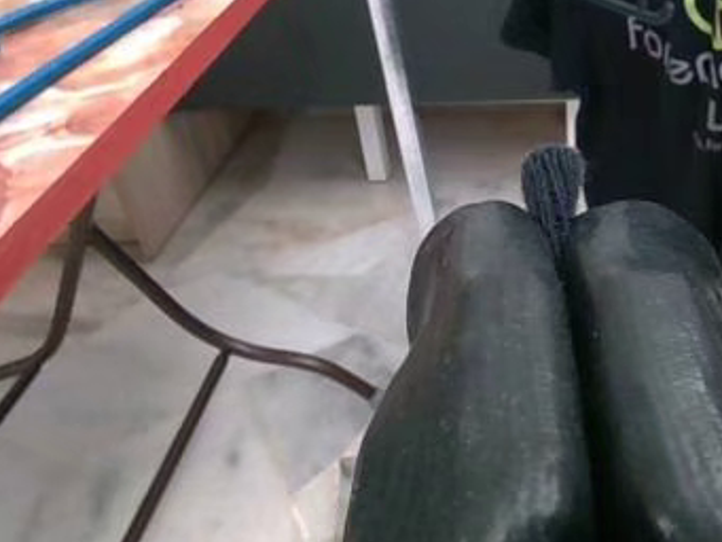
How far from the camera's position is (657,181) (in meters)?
0.784

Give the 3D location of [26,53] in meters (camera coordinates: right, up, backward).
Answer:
(-0.167, 0.111, -0.455)

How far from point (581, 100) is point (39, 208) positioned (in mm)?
611

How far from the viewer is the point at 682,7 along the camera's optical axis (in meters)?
0.661

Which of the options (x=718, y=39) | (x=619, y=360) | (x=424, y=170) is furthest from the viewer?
(x=424, y=170)

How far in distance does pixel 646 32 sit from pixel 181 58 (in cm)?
44.1

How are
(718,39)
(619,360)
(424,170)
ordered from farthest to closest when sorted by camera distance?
(424,170) > (718,39) > (619,360)

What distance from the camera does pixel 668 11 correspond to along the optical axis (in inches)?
25.00

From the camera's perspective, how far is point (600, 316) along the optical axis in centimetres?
7.5

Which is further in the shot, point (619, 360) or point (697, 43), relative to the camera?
point (697, 43)

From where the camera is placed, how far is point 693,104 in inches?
27.33

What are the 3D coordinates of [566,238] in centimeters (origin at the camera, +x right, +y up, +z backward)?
(2.3, 0.3, -9.3)

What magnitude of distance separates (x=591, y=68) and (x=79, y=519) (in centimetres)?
83.5

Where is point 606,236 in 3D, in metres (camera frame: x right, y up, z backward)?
(0.026, 0.003, -0.087)

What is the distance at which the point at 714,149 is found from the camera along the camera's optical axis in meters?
0.702

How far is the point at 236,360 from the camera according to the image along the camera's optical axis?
4.404 feet

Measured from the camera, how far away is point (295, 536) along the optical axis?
3.519 feet

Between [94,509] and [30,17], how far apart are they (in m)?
0.810

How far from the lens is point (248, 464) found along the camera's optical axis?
1.173 metres

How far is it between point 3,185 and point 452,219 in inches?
11.14

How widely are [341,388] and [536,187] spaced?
1.171m
